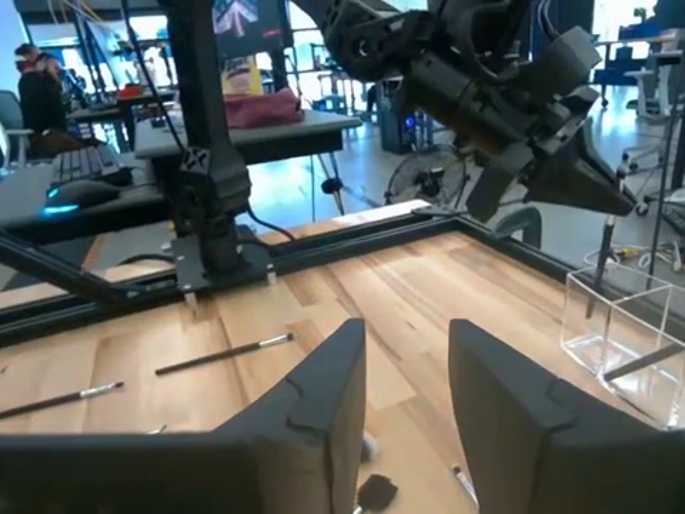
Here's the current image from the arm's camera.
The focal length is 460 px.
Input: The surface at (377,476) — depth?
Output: I'd say 324 millimeters.
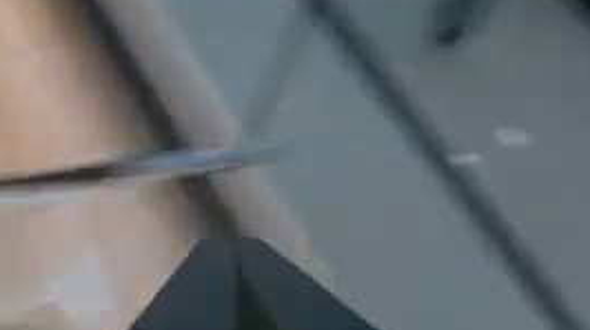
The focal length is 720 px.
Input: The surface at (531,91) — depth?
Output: I'd say 1801 millimeters.
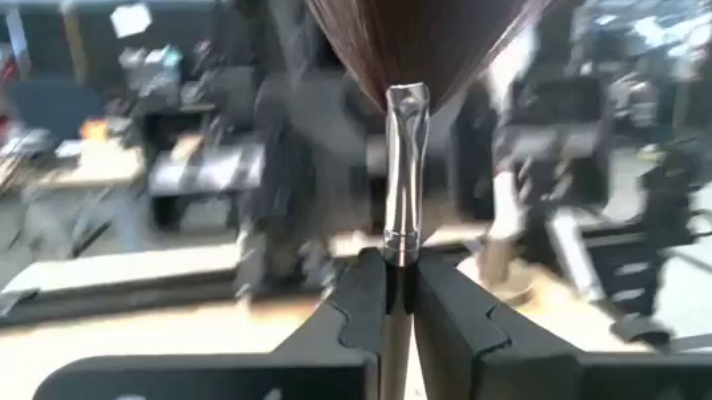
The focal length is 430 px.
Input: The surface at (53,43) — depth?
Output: I'd say 3387 millimeters.
